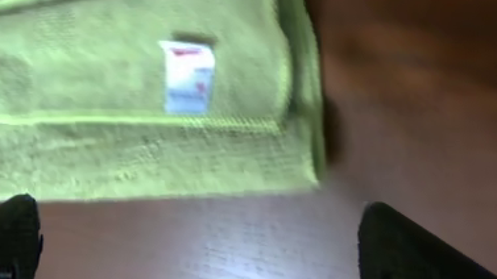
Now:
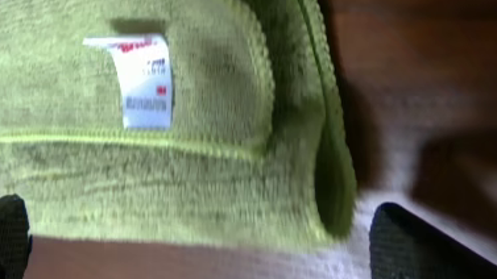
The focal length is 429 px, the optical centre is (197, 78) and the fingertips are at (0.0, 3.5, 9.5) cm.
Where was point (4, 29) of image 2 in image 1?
[71, 30]
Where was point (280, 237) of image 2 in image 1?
[285, 181]
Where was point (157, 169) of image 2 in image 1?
[192, 136]
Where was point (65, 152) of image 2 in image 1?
[99, 128]
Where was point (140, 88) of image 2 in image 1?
[182, 84]
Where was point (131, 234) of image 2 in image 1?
[157, 189]
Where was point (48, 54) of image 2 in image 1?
[101, 54]
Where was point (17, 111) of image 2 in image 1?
[57, 97]
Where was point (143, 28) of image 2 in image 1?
[200, 41]
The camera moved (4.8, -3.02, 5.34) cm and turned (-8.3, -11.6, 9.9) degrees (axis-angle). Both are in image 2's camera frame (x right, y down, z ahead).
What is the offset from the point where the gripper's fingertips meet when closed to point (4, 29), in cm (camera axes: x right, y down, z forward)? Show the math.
Same point in image 1: (71, 30)
Lens distortion: small
Without the rotation = (71, 30) rotated by (8.3, 11.6, -9.9) degrees = (148, -16)
Disparity in x = 148 - 4 = 144 px
Pixels from centre = 148 - 197 = -49 px
Depth = (focal length × move right - pixels from centre × move ahead) / disparity = (429 × 4.8 - (-49) × 5.34) / 144 = (2059.2 - (-261.66)) / 144 = 2320.86 / 144 = 16.1 cm
Right of the camera = (x - centre x) × depth / focal length = (4 - 197) × 16.1 / 429 = -7.2 cm
Down from the camera = (y - centre y) × depth / focal length = (29 - 78) × 16.1 / 429 = -1.8 cm
Offset = (right, down, depth) - fingertips = (-7.2, -1.8, 16.1) - (0.0, 3.5, 9.5) = (-7.2, -5.3, 6.6) cm
Between the fingers? no
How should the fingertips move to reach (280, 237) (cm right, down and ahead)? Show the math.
Same point in image 1: (285, 181)
Lens distortion: small
Without the rotation = (285, 181) rotated by (8.3, 11.6, -9.9) degrees = (390, 97)
Disparity in y = 97 - 237 = -140 px
Pixels from centre = 97 - 78 = 19 px
Depth = (focal length × move down - pixels from centre × move ahead) / disparity = (429 × (-3.02) - 19 × 5.34) / (-140) = (-1295.58 - 101.46) / (-140) = -1397.04 / (-140) = 10.0 cm
Right of the camera = (x - centre x) × depth / focal length = (280 - 197) × 10.0 / 429 = 1.9 cm
Down from the camera = (y - centre y) × depth / focal length = (237 - 78) × 10.0 / 429 = 3.7 cm
Offset = (right, down, depth) - fingertips = (1.9, 3.7, 10.0) - (0.0, 3.5, 9.5) = (1.9, 0.2, 0.5) cm
Between the fingers? yes
